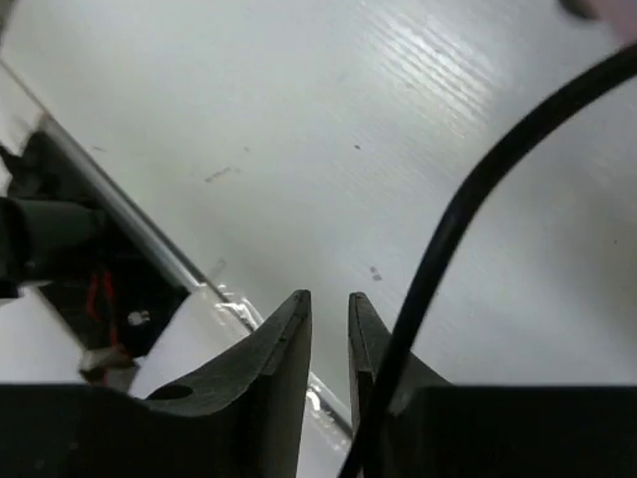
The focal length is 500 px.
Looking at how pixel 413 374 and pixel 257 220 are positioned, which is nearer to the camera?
pixel 413 374

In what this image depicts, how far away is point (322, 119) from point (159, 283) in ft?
0.538

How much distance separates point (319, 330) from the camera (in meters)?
0.302

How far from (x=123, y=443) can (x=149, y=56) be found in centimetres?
37.0

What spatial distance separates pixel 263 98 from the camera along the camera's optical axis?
12.39 inches

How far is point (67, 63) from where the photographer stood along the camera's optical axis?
1.318ft

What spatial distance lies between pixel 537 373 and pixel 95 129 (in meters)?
0.352

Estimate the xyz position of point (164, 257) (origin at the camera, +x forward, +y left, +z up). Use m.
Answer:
(0.357, 0.108, -0.013)

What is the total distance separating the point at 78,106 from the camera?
397 mm

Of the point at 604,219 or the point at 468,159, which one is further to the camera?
the point at 468,159

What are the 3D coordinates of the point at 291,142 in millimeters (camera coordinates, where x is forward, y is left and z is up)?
(307, 16, 59)

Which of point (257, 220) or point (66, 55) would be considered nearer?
point (257, 220)

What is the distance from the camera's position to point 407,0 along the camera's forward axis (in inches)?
10.55

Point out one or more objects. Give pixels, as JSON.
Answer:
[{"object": "cable", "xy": [488, 182]}]

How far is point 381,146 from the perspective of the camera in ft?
0.914

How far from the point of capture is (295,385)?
10.7 cm

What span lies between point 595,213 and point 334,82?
15.9 centimetres

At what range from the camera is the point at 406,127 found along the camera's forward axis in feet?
0.889
